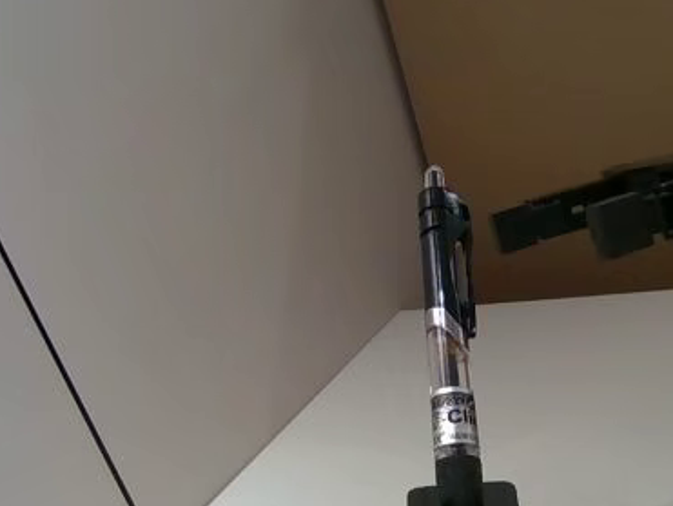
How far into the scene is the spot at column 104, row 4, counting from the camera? 58.5 cm
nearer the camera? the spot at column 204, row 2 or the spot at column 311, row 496 The spot at column 311, row 496
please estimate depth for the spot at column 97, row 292 55.8 cm
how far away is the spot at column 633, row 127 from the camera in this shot 76.2 cm
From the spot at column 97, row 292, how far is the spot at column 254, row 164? 21.4 cm
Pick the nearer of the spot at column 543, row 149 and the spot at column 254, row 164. The spot at column 254, row 164
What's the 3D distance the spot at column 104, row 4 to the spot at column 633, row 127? 54.1 cm
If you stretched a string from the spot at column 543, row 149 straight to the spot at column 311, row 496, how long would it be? 48.8 cm
